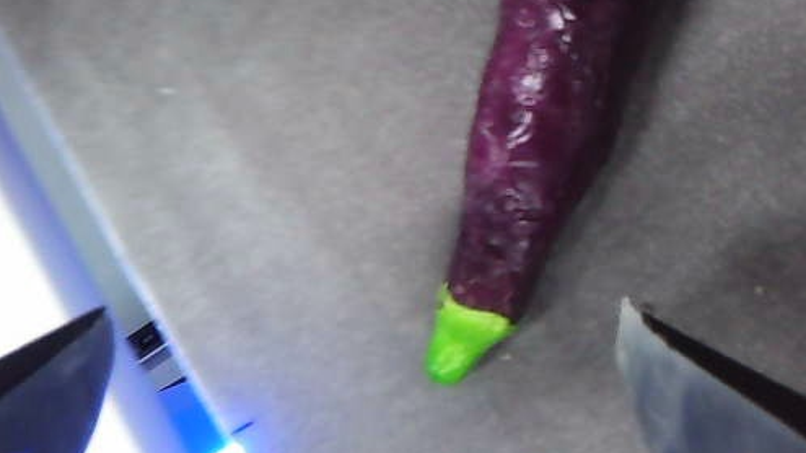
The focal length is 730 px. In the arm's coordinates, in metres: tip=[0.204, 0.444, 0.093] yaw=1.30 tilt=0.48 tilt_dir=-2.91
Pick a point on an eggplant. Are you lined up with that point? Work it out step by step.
Eggplant: pixel (559, 90)
Going straight down, the gripper lands at: (440, 288)
Error right in the image ≈ 0.034 m
Error up in the image ≈ 0.051 m
Image right, in the arm's axes = (cos(yaw), sin(yaw)) = (cos(1.30), sin(1.30)) = (0.267, 0.964)
Image up, in the arm's axes = (-sin(yaw), cos(yaw)) = (-0.964, 0.267)
Move = error right × image right + error up × image up = 0.034 × (0.267, 0.964) + 0.051 × (-0.964, 0.267) = (-0.040, 0.046) m
Goal = tip + move = (0.204, 0.444) + (-0.040, 0.046) = (0.164, 0.490) m
Distance to move = √((-0.040)² + 0.046²) = 0.061 m
Lined up (within 0.02 m)? 0.061 ≥ 0.02, so no
